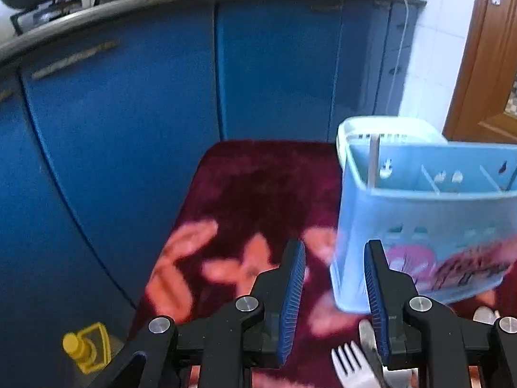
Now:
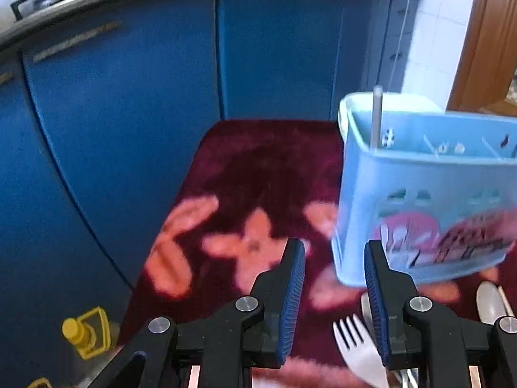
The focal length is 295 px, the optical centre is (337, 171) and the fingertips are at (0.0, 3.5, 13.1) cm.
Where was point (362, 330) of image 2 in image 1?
[359, 357]
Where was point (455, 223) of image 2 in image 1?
[452, 254]
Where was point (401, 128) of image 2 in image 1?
[399, 158]
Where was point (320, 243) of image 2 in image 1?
[318, 269]
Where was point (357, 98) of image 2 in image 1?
[356, 121]
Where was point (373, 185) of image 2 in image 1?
[371, 220]
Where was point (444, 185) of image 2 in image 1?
[441, 220]
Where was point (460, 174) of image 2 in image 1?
[457, 209]
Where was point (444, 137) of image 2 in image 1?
[442, 167]
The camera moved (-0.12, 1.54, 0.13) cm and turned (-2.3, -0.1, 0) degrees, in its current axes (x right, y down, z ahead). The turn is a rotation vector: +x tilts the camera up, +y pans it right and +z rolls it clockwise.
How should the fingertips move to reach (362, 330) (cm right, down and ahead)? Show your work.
Match in image 1: (359, 357)
Lens distortion: too large to triangulate
Depth ≈ 20.5 cm
Right of the camera ≈ 1.9 cm
Down from the camera ≈ 12.4 cm
From the fingertips = (right, down, depth) - fingertips = (1.9, 12.4, 20.5) - (0.0, 3.5, 13.1) = (1.9, 8.9, 7.4) cm
Between the fingers? no
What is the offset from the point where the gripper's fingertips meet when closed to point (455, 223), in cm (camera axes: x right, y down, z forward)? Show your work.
Match in image 1: (452, 254)
Lens distortion: too large to triangulate
Depth ≈ 20.4 cm
Right of the camera ≈ 8.8 cm
Down from the camera ≈ 3.9 cm
From the fingertips = (right, down, depth) - fingertips = (8.8, 3.9, 20.4) - (0.0, 3.5, 13.1) = (8.8, 0.4, 7.3) cm
Between the fingers? no
